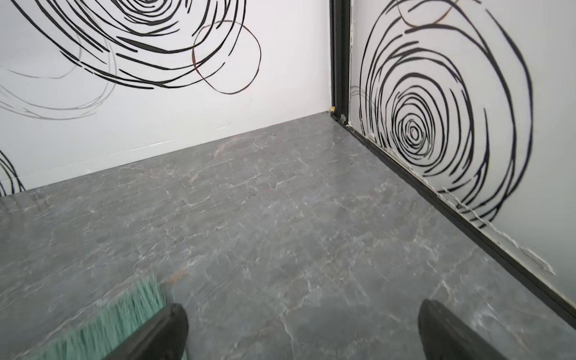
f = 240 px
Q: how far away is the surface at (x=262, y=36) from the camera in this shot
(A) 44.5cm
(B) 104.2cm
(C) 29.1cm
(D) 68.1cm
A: A
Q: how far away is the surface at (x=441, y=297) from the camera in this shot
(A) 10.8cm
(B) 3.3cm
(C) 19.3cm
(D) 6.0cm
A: C
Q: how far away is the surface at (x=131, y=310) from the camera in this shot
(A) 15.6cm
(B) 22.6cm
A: B
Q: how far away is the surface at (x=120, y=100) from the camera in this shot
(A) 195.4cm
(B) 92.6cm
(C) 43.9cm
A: C
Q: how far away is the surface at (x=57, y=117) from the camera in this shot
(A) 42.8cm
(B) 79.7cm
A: A
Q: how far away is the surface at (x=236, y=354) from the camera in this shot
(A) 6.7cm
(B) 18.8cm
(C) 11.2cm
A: B
